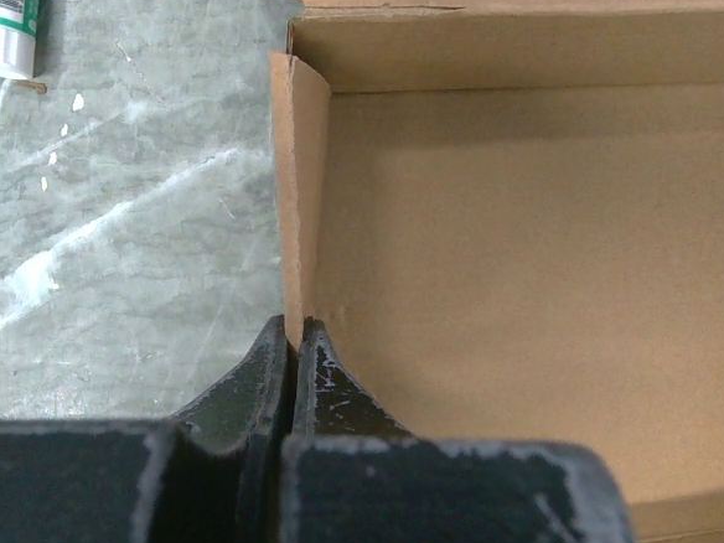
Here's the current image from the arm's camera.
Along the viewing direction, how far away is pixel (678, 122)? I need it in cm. Estimated at 20.3 cm.
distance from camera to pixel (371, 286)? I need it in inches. Roughly 7.5 in from the viewpoint.
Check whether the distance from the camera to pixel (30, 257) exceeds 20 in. No
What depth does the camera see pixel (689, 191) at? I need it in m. Pixel (689, 191) sits about 0.207 m away.
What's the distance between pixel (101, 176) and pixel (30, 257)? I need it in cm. 3.7 cm or so.
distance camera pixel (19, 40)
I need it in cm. 15.5 cm.
